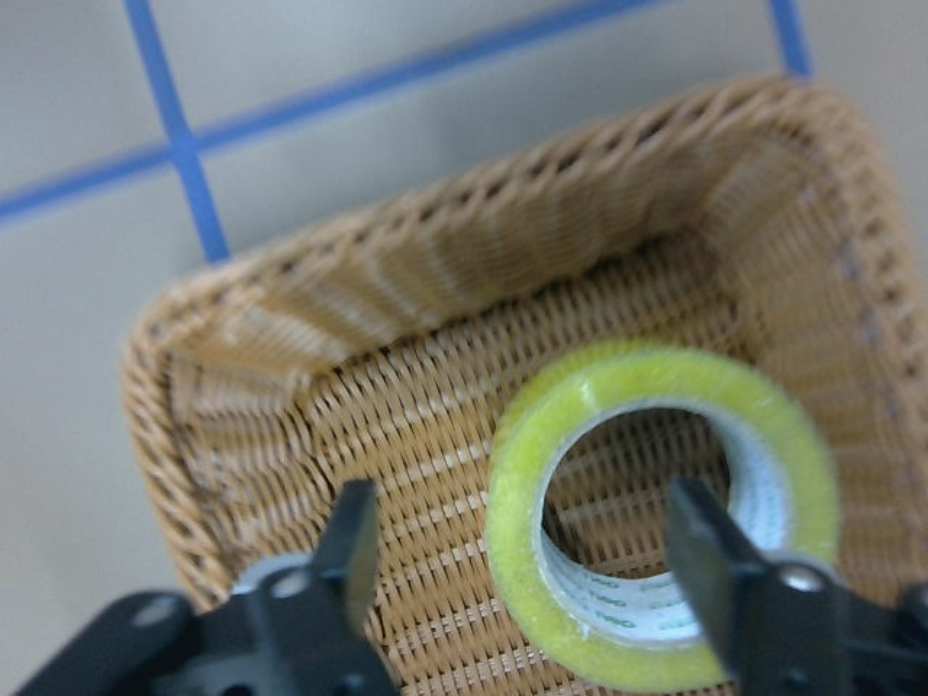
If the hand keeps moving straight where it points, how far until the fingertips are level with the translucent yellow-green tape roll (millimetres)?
42
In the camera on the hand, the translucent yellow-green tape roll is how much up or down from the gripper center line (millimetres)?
down 61
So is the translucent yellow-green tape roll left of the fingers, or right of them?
right
